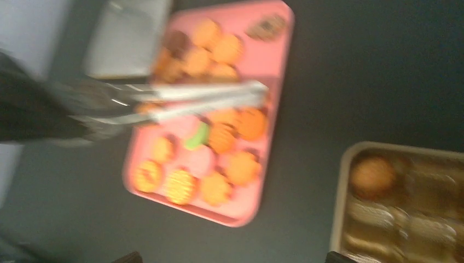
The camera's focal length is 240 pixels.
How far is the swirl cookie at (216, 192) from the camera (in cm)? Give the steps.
True span ≈ 3.9 cm
Edges: (207, 175), (222, 203)
Apparent span = √((222 - 207)² + (203 - 175)²) = 32 px
Depth = focal length · true span / apparent span = 240 · 3.9 / 32 = 29.2 cm
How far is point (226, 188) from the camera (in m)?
0.289
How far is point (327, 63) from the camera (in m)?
0.285
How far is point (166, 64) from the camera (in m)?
0.379
